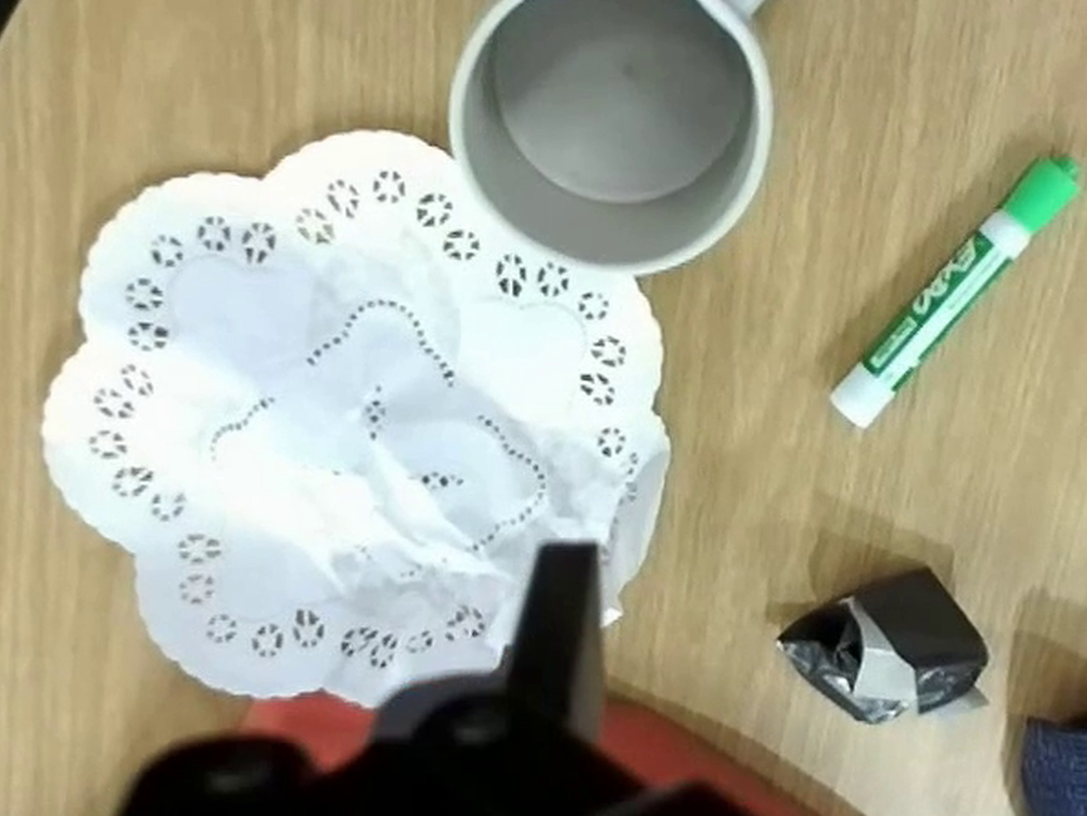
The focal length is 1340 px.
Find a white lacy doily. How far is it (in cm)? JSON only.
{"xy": [348, 418], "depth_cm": 48.8}
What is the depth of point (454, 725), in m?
0.114
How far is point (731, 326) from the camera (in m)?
0.489
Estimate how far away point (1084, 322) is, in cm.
49.1
